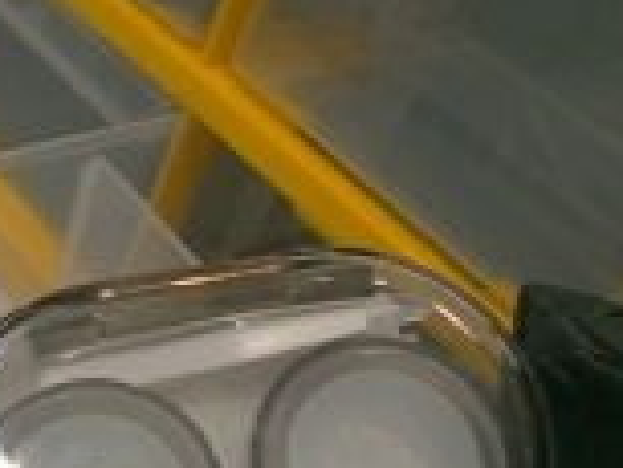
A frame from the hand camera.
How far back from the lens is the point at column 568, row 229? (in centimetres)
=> 18.9
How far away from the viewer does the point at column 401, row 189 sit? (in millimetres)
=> 212
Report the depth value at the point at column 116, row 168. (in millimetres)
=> 235
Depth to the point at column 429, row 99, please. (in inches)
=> 7.9
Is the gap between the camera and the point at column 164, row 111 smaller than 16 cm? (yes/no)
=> no
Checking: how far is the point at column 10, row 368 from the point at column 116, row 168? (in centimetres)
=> 16.3
